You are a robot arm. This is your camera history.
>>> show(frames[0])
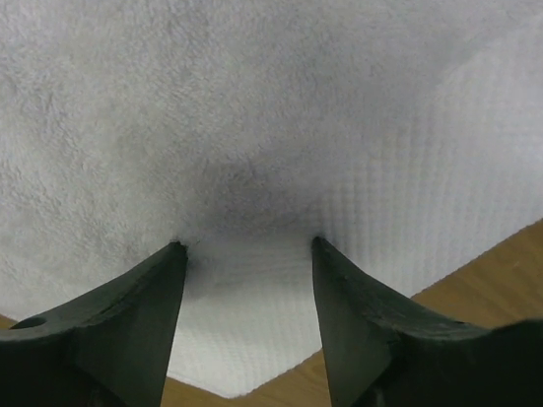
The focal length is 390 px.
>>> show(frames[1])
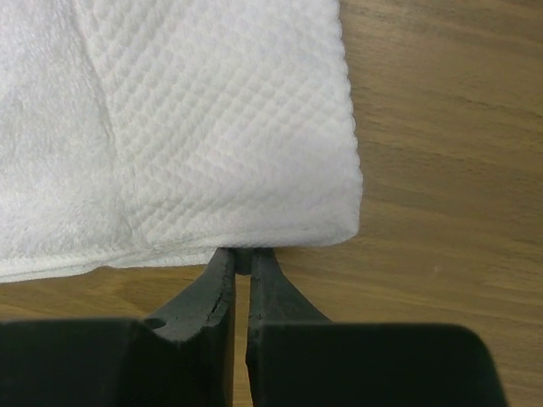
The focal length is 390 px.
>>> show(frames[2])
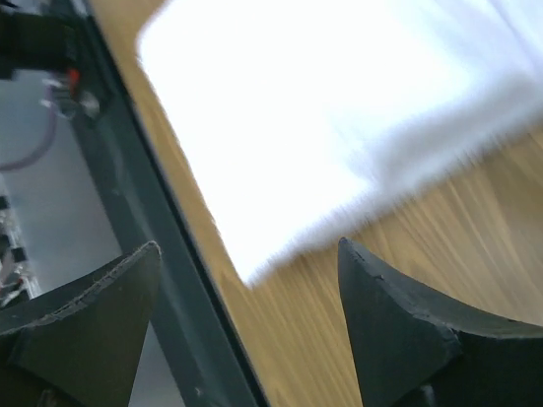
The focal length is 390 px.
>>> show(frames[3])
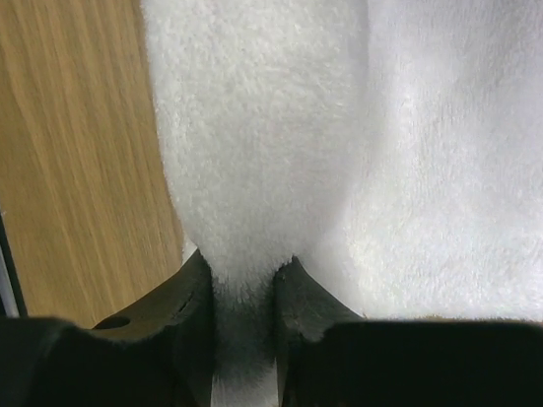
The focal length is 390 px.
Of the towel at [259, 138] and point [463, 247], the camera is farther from point [463, 247].
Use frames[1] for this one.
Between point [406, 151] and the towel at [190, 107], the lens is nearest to the towel at [190, 107].
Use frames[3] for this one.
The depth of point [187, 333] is 81 mm.
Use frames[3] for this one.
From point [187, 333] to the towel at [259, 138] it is 58 mm.
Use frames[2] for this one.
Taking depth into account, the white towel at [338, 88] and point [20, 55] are 364 mm apart.
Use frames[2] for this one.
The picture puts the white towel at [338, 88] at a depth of 221 mm.
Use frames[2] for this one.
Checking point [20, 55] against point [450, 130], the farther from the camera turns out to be point [20, 55].
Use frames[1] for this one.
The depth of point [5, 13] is 102 mm.
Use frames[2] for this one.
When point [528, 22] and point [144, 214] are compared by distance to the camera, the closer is point [528, 22].
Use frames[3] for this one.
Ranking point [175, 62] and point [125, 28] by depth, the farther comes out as point [125, 28].
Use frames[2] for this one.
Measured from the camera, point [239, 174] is 268 mm away.
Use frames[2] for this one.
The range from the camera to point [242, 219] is 269 mm.
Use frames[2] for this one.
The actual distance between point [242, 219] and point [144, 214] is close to 191 mm.
